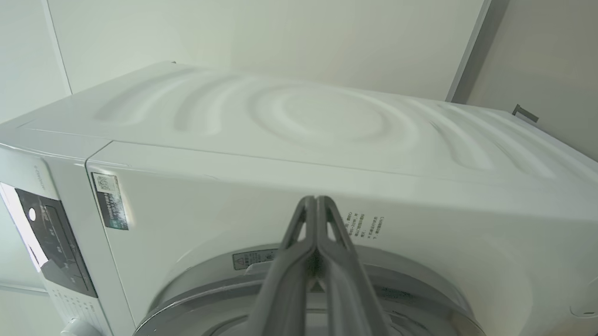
Estimate the distance between the camera and pixel <107, 259>. No need to be exact.
It's roughly 314 mm from the lens.
Based on this photo, what's the distance between pixel <107, 259> and pixel <110, 121>? No need to be exact.
Around 158 mm.
which one closer to camera, pixel <110, 121> or pixel <322, 107>?
Pixel <110, 121> is nearer.
Depth reading at pixel <80, 109>? No need to be exact.
Maybe 352 mm.
Please report the distance between the lens and pixel <187, 261>. No need to be exact.
312 mm, roughly.
